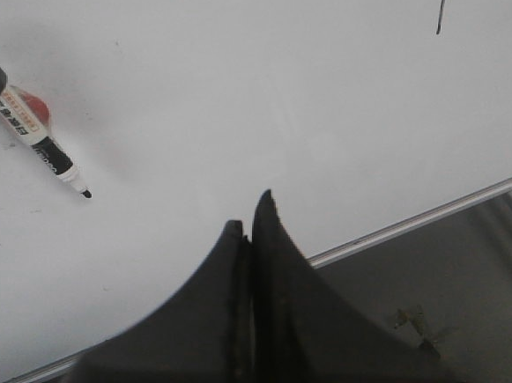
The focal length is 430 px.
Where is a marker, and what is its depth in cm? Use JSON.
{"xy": [22, 110], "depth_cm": 27.8}
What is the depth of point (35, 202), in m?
0.332
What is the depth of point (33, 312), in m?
0.372
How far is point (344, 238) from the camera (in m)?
0.455
